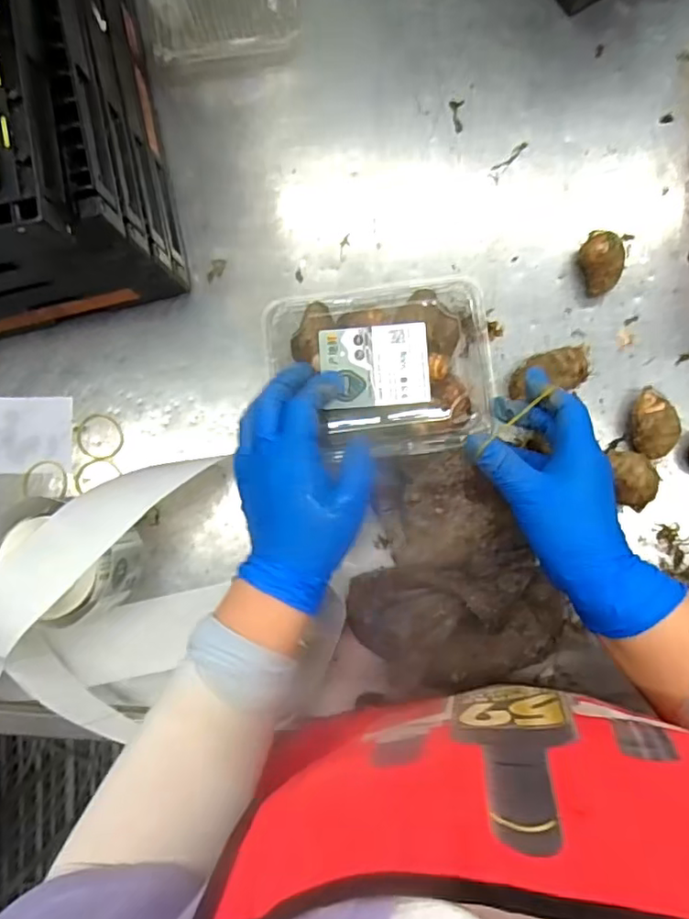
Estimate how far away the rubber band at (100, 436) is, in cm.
52.8
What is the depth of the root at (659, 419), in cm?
48.3
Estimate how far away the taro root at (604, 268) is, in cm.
49.4
